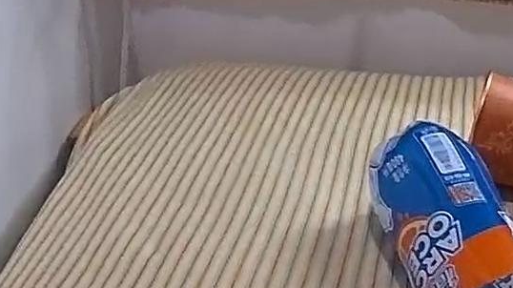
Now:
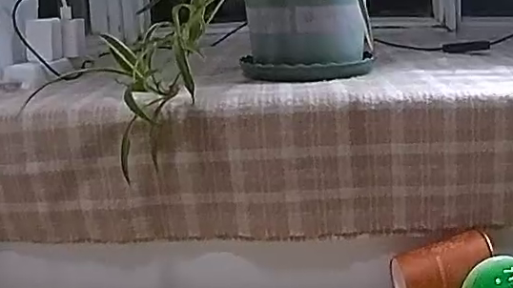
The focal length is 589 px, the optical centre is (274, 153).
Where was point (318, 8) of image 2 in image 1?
out of view
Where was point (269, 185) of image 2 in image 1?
out of view
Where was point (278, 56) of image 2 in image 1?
out of view
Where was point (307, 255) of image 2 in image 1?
out of view
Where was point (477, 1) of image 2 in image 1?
out of view
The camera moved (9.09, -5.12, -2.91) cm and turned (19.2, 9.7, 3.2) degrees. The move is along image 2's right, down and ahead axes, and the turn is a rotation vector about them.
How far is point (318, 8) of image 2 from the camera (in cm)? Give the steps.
Same point in image 1: out of view, so can't triangulate
Depth ≈ 57.2 cm
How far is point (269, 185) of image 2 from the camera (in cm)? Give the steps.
Same point in image 1: out of view, so can't triangulate
Depth ≈ 52.1 cm
